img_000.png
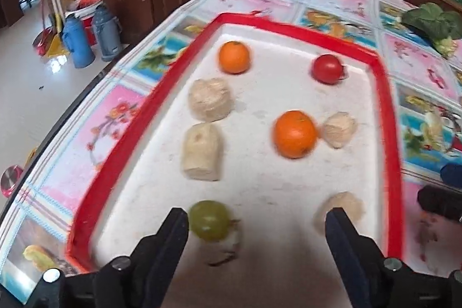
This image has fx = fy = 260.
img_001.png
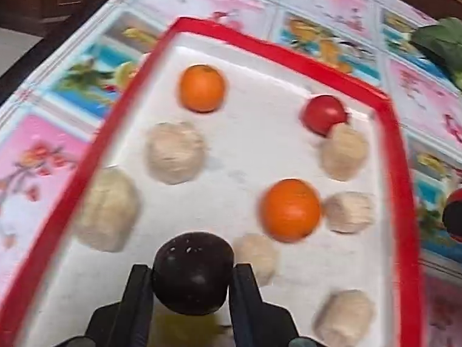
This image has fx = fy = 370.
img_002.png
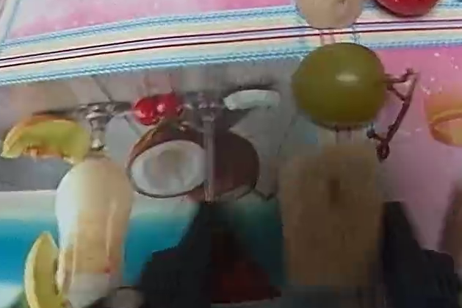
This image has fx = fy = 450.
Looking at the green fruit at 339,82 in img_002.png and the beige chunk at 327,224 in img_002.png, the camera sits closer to the beige chunk.
